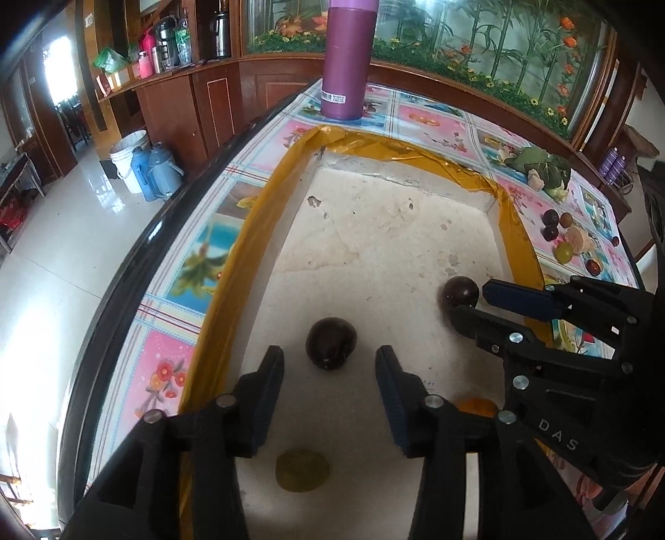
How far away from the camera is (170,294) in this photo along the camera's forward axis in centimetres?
15.0

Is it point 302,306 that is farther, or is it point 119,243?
point 119,243

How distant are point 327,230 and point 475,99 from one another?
3.882 ft

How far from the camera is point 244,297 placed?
0.127 m

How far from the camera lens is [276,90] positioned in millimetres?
950

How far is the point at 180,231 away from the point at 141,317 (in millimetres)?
74

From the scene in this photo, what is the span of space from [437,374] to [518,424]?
3.25 inches

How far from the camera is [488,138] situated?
0.329 m

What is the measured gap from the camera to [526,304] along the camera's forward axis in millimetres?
119

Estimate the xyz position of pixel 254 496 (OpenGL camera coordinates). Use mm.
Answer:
(-38, -109, -95)

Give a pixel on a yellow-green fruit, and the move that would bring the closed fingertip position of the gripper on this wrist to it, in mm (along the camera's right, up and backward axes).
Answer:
(303, 472), offset (-11, -49, 38)

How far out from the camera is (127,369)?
12.1cm

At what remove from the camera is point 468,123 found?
337 millimetres

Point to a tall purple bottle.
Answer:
[347,62]

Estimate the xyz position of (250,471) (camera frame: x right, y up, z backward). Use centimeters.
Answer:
(-4.0, -9.6, -10.2)

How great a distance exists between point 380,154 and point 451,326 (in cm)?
15.2

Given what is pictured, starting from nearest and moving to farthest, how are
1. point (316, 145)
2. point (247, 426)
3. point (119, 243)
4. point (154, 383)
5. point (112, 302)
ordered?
point (247, 426) → point (154, 383) → point (112, 302) → point (316, 145) → point (119, 243)

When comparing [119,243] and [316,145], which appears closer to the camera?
[316,145]

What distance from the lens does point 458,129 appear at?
330 mm
